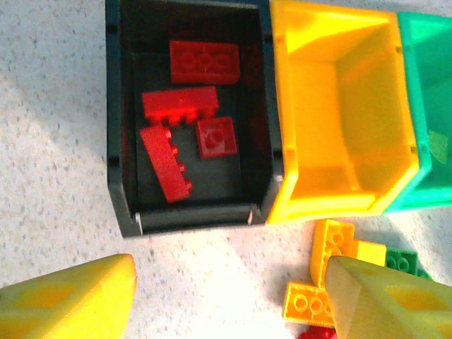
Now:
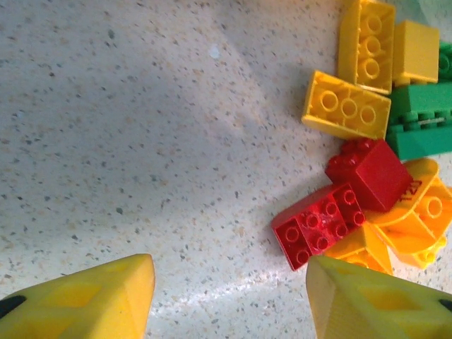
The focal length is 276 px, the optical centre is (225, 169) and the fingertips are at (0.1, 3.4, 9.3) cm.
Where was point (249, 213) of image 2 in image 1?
out of view
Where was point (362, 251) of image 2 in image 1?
out of view
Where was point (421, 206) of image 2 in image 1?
out of view
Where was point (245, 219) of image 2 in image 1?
out of view
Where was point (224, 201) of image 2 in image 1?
out of view
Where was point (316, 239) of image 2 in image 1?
out of view
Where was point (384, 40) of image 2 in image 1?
[344, 248]
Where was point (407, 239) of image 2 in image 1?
out of view
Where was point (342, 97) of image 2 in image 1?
[311, 297]
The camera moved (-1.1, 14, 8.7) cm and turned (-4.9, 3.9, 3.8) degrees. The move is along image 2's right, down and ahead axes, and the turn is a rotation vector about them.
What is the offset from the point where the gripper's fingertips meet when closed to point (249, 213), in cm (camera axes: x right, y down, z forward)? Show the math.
Same point in image 1: out of view, so can't triangulate
Estimated depth ≈ 18.4 cm
Right of the camera = (x - centre x) × depth / focal length = (249 - 225) × 18.4 / 276 = 1.6 cm
Down from the camera = (y - centre y) × depth / focal length = (213 - 169) × 18.4 / 276 = 2.9 cm
Offset = (right, down, depth) - fingertips = (1.6, 2.9, 18.4) - (0.1, 3.4, 9.3) = (1.5, -0.5, 9.1) cm
Between the fingers? no
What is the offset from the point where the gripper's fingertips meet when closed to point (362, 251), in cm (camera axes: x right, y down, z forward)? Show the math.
Same point in image 1: out of view, so can't triangulate
Estimated depth ≈ 17.9 cm
Right of the camera = (x - centre x) × depth / focal length = (362 - 225) × 17.9 / 276 = 8.9 cm
Down from the camera = (y - centre y) × depth / focal length = (251 - 169) × 17.9 / 276 = 5.3 cm
Offset = (right, down, depth) - fingertips = (8.9, 5.3, 17.9) - (0.1, 3.4, 9.3) = (8.8, 1.9, 8.6) cm
Between the fingers? no
